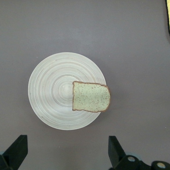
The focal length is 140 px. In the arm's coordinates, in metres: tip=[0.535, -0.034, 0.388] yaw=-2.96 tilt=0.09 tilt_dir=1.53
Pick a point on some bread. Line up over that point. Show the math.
Bread: at (90, 97)
Going straight down, the gripper lands at: (76, 85)
Gap right in the image ≈ 0.054 m
Gap up in the image ≈ -0.040 m
Image right, in the arm's axes = (cos(yaw), sin(yaw)) = (cos(-2.96), sin(-2.96)) = (-0.984, -0.181)
Image up, in the arm's axes = (-sin(yaw), cos(yaw)) = (0.181, -0.984)
Move = gap right × image right + gap up × image up = 0.054 × (-0.984, -0.181) + (-0.040) × (0.181, -0.984) = (-0.060, 0.030) m
Target = tip + move = (0.535, -0.034) + (-0.060, 0.030) = (0.475, -0.004) m
Distance to move = √((-0.060)² + 0.030²) = 0.067 m
Lined up to begin with (within 0.02 m)? 0.067 ≥ 0.02, so no
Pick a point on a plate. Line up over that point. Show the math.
Plate: at (51, 92)
Going straight down, the gripper lands at: (76, 85)
Gap right in the image ≈ -0.100 m
Gap up in the image ≈ -0.027 m
Image right, in the arm's axes = (cos(yaw), sin(yaw)) = (cos(-2.96), sin(-2.96)) = (-0.984, -0.181)
Image up, in the arm's axes = (-sin(yaw), cos(yaw)) = (0.181, -0.984)
Move = gap right × image right + gap up × image up = -0.100 × (-0.984, -0.181) + (-0.027) × (0.181, -0.984) = (0.094, 0.045) m
Target = tip + move = (0.535, -0.034) + (0.094, 0.045) = (0.629, 0.011) m
Distance to move = √(0.094² + 0.045²) = 0.104 m
Lined up to begin with (within 0.02 m)? 0.104 ≥ 0.02, so no
